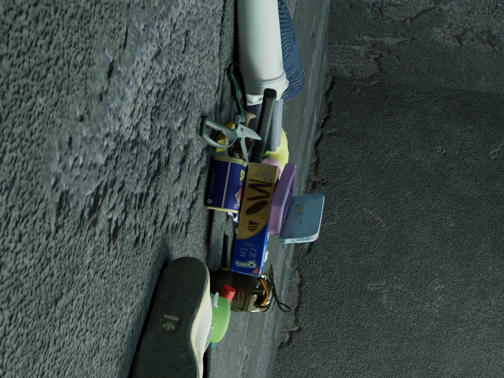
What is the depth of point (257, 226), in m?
0.99
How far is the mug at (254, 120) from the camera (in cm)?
117.6
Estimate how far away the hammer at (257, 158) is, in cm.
110.7
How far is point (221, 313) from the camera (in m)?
1.02
